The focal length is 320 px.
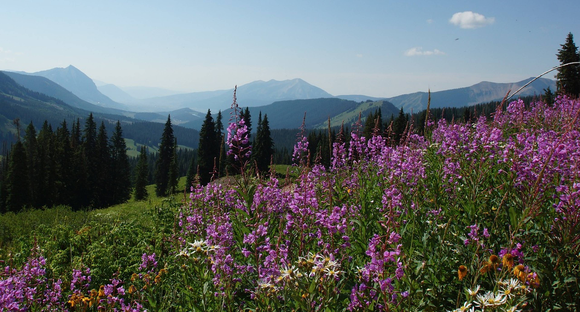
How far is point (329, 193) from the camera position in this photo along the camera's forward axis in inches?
139

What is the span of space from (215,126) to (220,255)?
63.1 m

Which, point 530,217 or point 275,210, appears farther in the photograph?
point 275,210

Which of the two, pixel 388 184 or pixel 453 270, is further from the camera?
pixel 388 184

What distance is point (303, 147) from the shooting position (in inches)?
290

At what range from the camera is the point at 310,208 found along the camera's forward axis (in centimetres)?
419

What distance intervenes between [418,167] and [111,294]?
5452 mm

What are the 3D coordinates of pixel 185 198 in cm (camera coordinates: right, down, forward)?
(-192, 78, 596)

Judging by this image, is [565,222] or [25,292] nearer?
[565,222]

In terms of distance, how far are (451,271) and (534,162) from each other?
1.62m

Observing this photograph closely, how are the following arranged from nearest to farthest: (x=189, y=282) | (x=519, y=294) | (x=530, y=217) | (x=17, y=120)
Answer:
(x=519, y=294)
(x=530, y=217)
(x=189, y=282)
(x=17, y=120)

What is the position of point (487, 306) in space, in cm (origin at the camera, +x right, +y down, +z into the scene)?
(120, 92, 198)

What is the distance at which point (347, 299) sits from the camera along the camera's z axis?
3.00m

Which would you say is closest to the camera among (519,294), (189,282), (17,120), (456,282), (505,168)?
(519,294)

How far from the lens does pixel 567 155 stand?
12.4 feet

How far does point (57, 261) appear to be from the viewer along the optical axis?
26.3ft

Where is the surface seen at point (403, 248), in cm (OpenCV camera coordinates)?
(122, 99, 348)

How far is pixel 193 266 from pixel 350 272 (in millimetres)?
1997

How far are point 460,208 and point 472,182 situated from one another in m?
0.87

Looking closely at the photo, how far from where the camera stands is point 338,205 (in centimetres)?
535

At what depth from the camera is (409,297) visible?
261 cm

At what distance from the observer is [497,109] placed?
19.5ft

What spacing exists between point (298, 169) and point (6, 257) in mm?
8580
